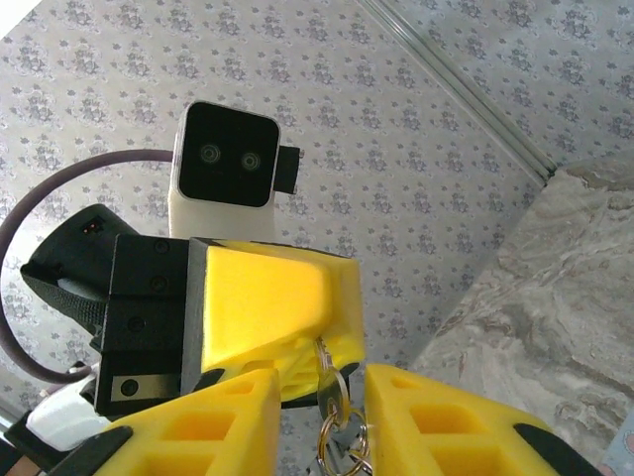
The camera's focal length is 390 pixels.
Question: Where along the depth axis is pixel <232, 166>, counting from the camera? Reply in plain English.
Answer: That's 17.6 cm.

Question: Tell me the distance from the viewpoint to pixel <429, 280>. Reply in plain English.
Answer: 81.4 cm from the camera.

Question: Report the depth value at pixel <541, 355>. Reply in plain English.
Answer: Roughly 50.2 cm.

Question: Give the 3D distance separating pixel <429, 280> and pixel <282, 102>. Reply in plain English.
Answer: About 47.0 cm.

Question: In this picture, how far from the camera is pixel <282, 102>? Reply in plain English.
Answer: Maybe 75.8 cm.

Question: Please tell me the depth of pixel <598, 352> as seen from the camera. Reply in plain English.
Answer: Close to 44.1 cm.

